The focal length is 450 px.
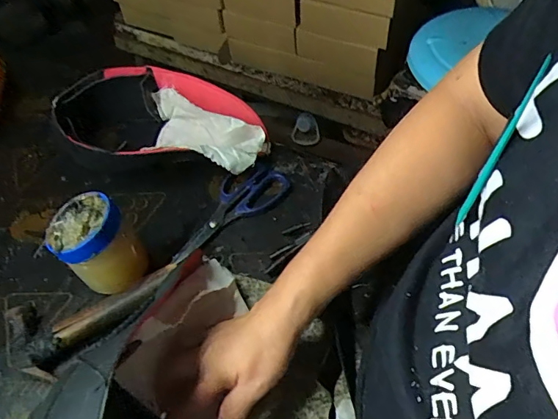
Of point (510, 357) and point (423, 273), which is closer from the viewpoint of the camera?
point (510, 357)

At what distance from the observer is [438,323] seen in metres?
0.26

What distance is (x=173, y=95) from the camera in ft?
2.06

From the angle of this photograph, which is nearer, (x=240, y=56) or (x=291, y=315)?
(x=291, y=315)

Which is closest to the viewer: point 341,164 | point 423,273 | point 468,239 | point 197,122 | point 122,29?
point 468,239

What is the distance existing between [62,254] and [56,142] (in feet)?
1.00

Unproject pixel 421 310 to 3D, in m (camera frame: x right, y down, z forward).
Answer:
(0.088, 0.062, 0.276)

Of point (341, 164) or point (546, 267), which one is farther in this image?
point (341, 164)

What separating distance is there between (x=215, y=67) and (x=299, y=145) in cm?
33.6

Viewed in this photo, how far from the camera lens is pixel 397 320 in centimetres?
29.4

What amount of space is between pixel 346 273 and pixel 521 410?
190 mm

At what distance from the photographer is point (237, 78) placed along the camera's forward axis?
128.0cm

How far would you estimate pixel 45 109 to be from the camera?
75.7 centimetres

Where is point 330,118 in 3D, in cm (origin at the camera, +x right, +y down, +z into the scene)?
(14.0, -24.8, 122.9)

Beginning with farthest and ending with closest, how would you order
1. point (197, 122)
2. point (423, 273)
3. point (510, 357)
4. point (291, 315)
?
point (197, 122), point (291, 315), point (423, 273), point (510, 357)

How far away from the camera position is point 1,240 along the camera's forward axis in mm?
579

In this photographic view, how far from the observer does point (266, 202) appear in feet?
1.84

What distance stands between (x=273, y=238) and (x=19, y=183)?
387mm

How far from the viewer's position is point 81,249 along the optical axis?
431 mm

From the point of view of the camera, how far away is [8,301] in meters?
0.52

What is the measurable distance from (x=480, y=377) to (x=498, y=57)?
203 mm

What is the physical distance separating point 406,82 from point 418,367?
2.155 feet

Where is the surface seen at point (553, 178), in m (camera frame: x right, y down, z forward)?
(0.115, -0.013, 0.188)
